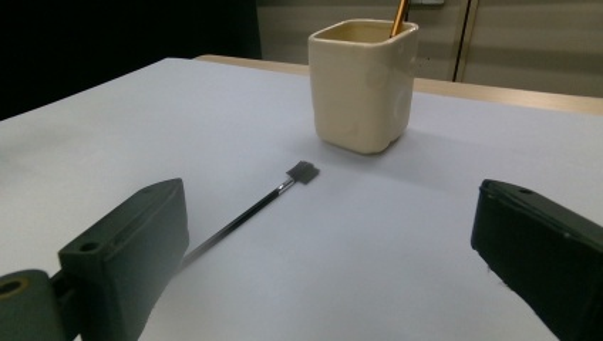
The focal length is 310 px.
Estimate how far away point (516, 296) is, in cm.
18.2
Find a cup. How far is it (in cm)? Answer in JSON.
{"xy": [360, 60], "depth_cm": 25.2}
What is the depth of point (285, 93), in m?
0.462
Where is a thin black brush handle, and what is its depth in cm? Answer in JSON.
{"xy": [195, 253], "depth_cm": 23.3}
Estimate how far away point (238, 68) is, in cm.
57.6
